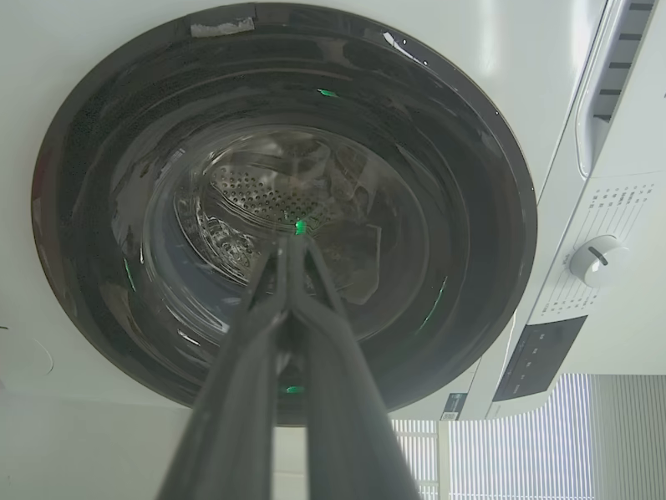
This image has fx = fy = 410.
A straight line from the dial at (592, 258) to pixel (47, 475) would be 970 mm long.
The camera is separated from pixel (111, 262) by 424 mm.
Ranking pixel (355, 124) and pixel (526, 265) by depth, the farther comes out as pixel (526, 265).
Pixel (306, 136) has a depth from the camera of 402 mm.
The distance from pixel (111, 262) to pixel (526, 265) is 431 mm.
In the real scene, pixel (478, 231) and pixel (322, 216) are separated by 168 mm, point to point.
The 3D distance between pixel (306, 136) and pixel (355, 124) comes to 64 mm.
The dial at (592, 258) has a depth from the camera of 489 mm.
